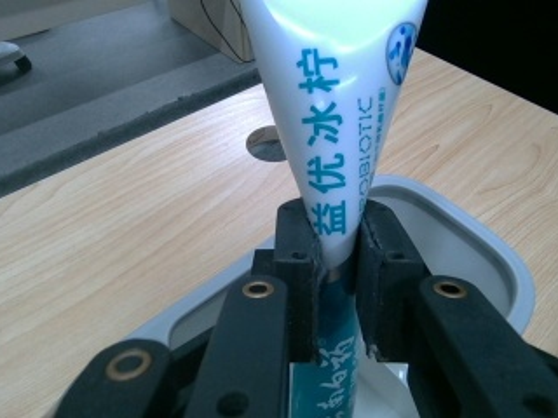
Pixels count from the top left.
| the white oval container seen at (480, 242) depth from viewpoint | 13.7 cm. |
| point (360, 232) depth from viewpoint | 9.1 cm. |
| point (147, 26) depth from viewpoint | 174.5 cm. |
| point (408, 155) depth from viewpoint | 32.9 cm. |
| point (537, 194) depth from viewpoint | 29.9 cm. |
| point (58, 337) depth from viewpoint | 22.7 cm. |
